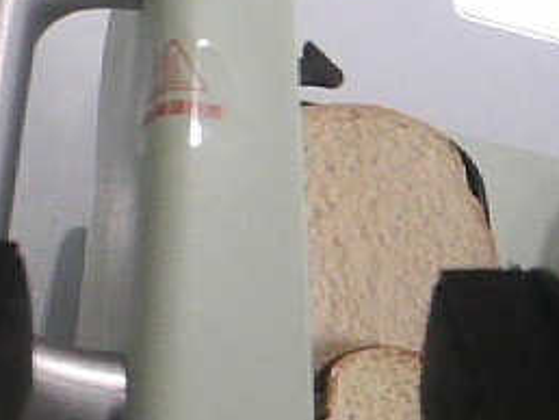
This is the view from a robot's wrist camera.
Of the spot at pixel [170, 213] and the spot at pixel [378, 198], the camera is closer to the spot at pixel [170, 213].
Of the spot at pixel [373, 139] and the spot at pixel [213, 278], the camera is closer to the spot at pixel [213, 278].
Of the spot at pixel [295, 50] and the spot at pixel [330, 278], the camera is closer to the spot at pixel [295, 50].
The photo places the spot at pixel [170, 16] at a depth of 23 centimeters.
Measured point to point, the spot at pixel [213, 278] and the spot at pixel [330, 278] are 22 centimeters apart.
